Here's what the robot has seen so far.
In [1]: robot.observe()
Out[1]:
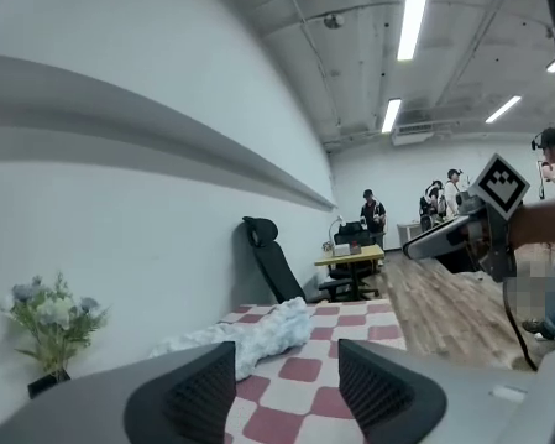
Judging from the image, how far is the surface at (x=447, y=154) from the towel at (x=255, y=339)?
about 616 cm
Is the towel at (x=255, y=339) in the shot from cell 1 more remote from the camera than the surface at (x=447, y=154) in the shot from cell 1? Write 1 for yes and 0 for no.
0
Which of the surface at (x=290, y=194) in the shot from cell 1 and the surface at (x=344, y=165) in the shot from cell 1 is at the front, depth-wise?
the surface at (x=290, y=194) in the shot from cell 1
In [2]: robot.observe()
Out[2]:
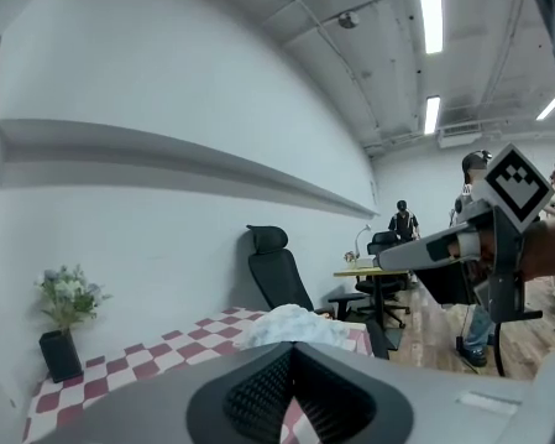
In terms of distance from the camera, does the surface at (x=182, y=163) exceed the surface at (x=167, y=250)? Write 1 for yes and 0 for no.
1
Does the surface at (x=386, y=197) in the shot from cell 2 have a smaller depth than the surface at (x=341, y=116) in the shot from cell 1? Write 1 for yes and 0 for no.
0
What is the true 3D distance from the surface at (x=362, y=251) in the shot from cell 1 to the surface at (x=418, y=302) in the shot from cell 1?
about 101 cm
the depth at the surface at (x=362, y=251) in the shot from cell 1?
about 167 cm
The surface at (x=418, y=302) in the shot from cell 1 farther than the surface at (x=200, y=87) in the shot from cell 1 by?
about 103 cm
